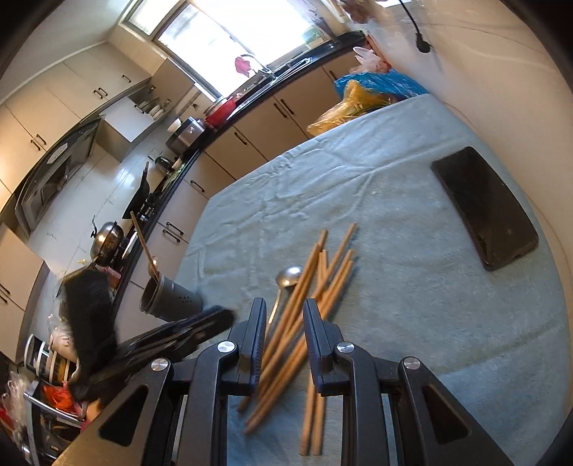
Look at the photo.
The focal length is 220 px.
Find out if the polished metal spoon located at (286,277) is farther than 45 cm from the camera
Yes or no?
no
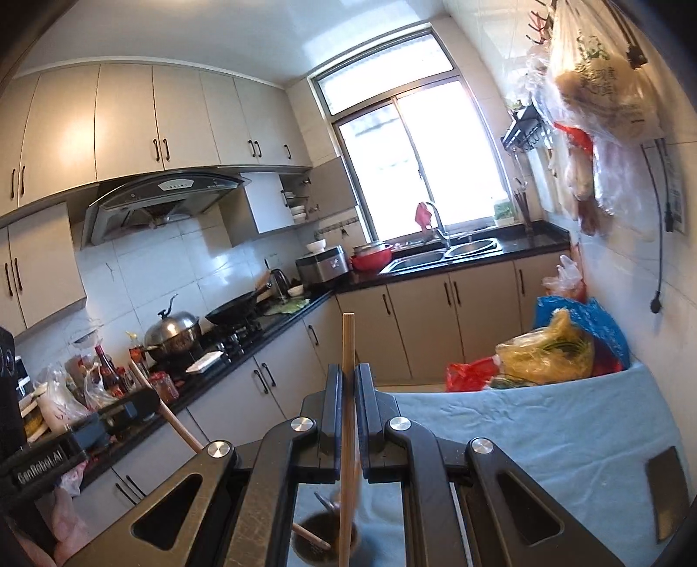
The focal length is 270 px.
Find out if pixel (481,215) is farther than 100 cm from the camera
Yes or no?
yes
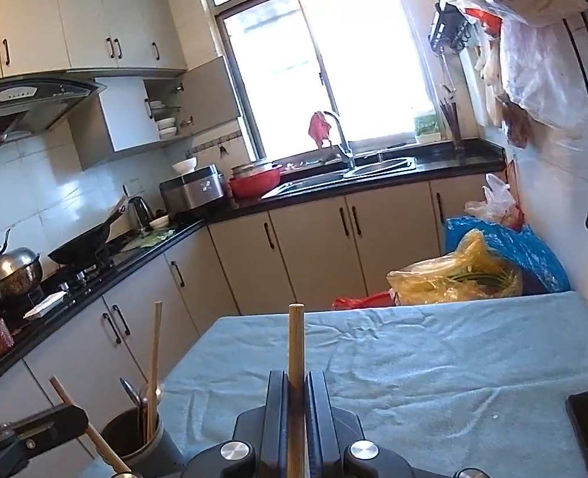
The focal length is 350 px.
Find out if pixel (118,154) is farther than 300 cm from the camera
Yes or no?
no
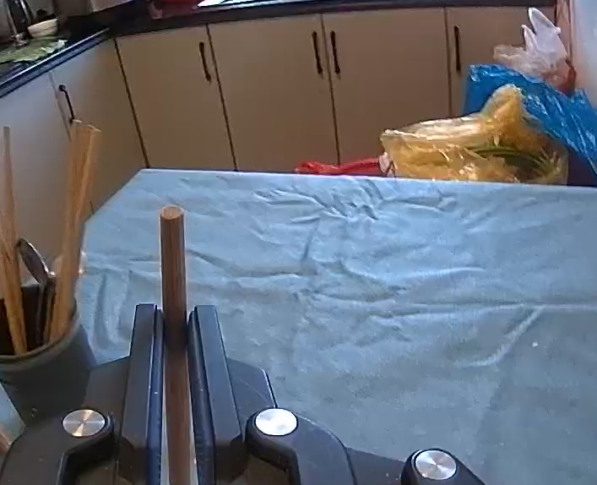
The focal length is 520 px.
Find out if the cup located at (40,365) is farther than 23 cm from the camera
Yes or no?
yes
